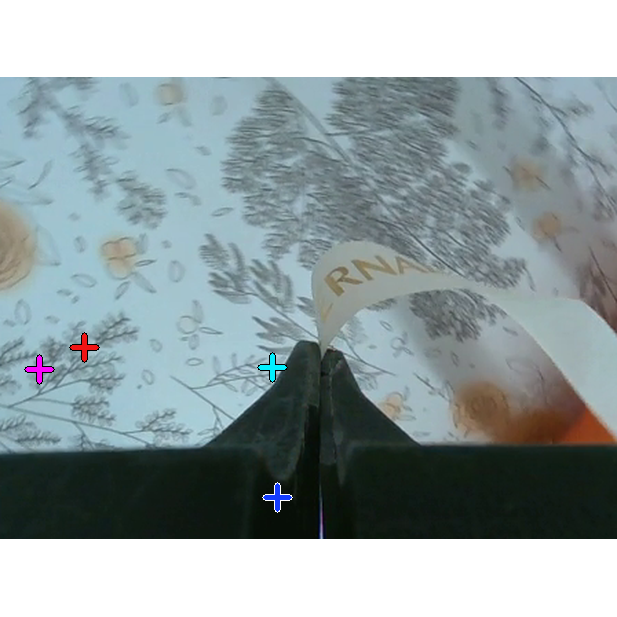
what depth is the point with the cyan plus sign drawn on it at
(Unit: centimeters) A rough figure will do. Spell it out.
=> twenty-five centimetres
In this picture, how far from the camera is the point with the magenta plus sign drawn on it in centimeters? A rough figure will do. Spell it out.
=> twenty-three centimetres
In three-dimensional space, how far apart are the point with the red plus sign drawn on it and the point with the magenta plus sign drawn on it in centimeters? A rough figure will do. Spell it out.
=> two centimetres
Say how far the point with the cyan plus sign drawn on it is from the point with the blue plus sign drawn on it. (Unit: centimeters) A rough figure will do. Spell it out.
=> twenty-one centimetres
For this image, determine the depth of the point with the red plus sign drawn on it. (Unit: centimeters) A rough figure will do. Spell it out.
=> twenty-three centimetres
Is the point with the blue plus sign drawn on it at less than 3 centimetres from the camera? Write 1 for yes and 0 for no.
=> 0
